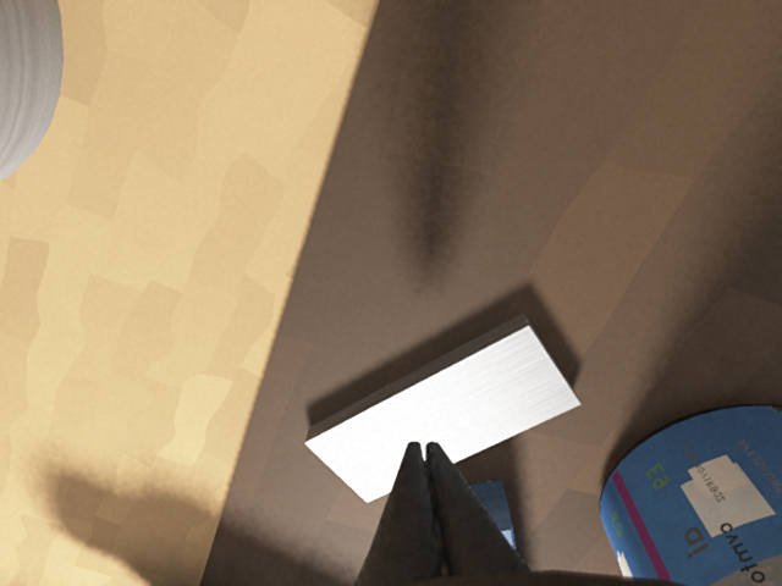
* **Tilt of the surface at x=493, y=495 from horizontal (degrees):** 90
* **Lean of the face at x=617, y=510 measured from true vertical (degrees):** 0
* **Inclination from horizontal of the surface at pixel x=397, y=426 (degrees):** 0
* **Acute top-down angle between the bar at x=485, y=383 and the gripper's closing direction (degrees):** 36
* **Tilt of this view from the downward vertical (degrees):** 29
